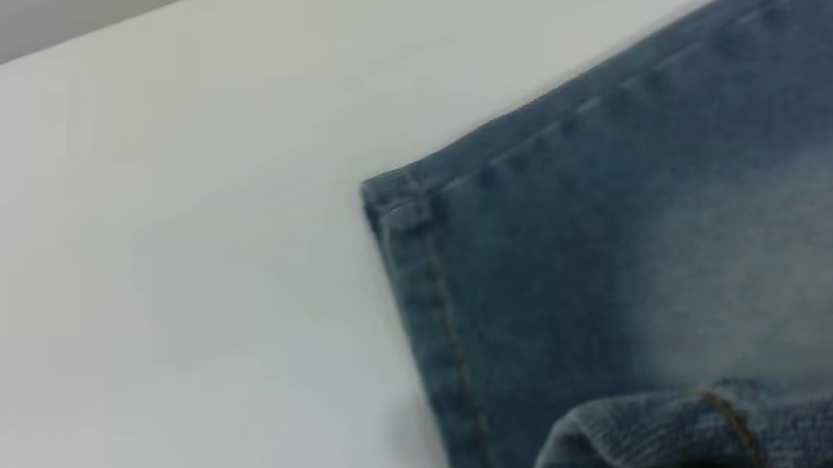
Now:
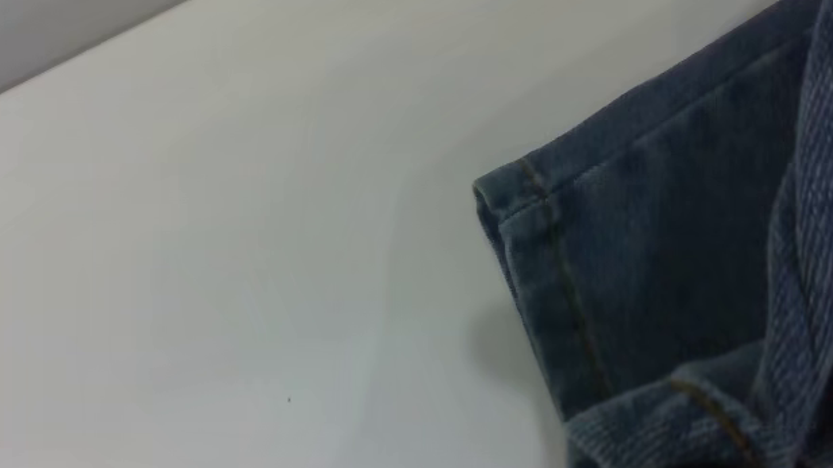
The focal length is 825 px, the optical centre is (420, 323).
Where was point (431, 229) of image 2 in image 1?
[324, 221]
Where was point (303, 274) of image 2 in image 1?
[211, 252]
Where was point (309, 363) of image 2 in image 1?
[211, 328]
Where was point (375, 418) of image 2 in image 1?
[265, 376]
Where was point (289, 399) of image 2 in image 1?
[190, 358]
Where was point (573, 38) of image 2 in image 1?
[447, 78]
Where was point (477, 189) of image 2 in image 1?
[363, 189]
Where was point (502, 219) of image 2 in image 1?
[382, 213]
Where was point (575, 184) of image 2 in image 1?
[443, 191]
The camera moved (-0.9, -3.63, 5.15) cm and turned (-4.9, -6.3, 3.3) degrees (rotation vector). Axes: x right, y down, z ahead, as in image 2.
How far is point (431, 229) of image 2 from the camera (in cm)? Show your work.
Same point in image 1: (324, 221)
Lens distortion: small
Corrected for the turn = (324, 221) rotated by (4.9, 6.3, -3.3) degrees = (407, 153)
Disparity in y = 153 - 229 = -76 px
Pixels from centre = 153 - 323 = -170 px
Depth = (focal length * move down - pixels from centre * move ahead) / disparity = (825 * (-3.63) - (-170) * 5.15) / (-76) = (-2994.75 - (-875.5)) / (-76) = -2119.25 / (-76) = 27.9 cm
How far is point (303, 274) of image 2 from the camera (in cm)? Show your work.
Same point in image 1: (211, 252)
Lens distortion: small
Corrected for the turn = (211, 252) rotated by (4.9, 6.3, -3.3) degrees = (298, 192)
Disparity in y = 192 - 274 = -82 px
Pixels from centre = 192 - 323 = -131 px
Depth = (focal length * move down - pixels from centre * move ahead) / disparity = (825 * (-3.63) - (-131) * 5.15) / (-82) = (-2994.75 - (-674.65)) / (-82) = -2320.1 / (-82) = 28.3 cm
